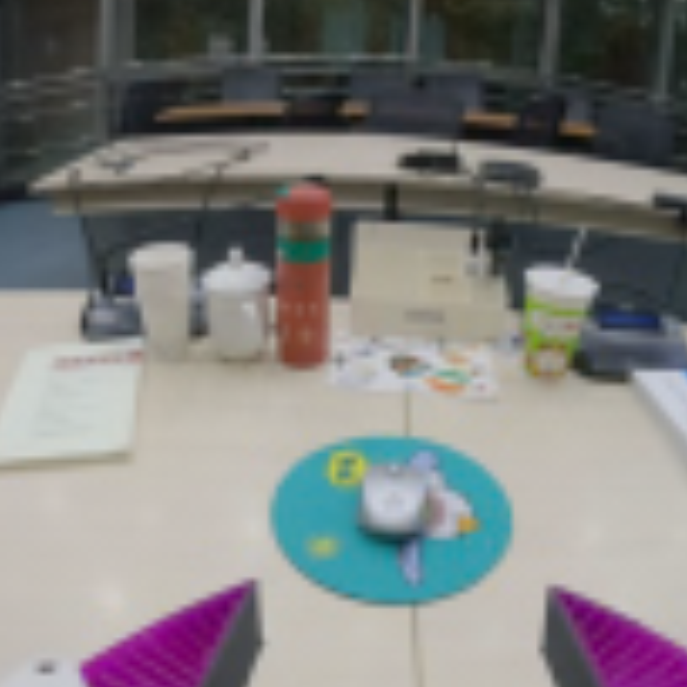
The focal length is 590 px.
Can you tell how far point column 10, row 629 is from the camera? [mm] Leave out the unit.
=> 382
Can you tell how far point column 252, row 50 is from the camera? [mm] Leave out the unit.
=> 4695
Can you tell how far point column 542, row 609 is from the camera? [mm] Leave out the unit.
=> 423
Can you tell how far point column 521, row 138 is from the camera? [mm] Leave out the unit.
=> 2894
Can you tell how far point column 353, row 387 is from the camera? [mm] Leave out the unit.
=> 720
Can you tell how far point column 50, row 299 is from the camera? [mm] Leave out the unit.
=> 943
